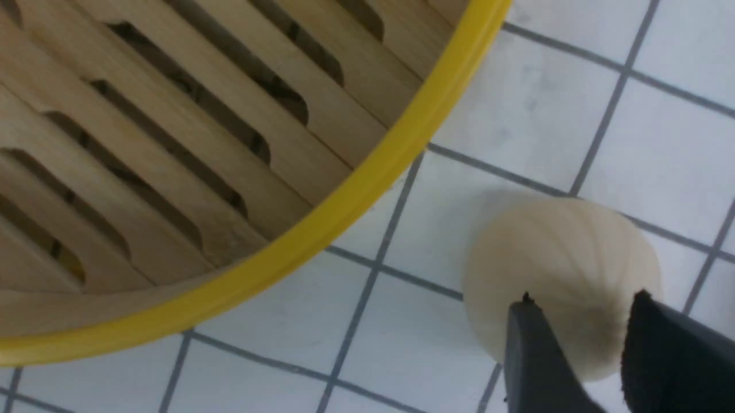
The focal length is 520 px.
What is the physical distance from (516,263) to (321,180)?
5.5 centimetres

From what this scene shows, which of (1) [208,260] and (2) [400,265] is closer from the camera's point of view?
(1) [208,260]

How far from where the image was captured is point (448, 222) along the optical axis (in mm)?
162

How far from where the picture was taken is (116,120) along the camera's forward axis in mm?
136

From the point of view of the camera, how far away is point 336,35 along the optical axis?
0.131 meters

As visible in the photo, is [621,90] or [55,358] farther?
[621,90]

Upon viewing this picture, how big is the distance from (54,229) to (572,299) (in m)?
0.137

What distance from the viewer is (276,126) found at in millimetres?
134

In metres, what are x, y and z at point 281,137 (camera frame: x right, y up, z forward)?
(-0.025, 0.020, 0.135)

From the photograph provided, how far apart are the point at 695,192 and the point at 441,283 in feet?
0.268

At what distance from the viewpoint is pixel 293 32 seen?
13.7 centimetres

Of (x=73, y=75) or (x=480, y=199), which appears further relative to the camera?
(x=480, y=199)

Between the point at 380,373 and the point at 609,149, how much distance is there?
9.9 centimetres

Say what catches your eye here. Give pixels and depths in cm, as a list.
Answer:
- cream bun [551, 246]: 13.4 cm
- steamer basket [355, 198]: 9.6 cm

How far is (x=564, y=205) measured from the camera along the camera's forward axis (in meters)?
0.138

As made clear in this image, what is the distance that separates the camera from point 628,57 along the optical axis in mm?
156

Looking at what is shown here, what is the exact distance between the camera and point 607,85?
0.156 m

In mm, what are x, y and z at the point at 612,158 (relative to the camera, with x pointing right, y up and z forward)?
(71, 17, 159)
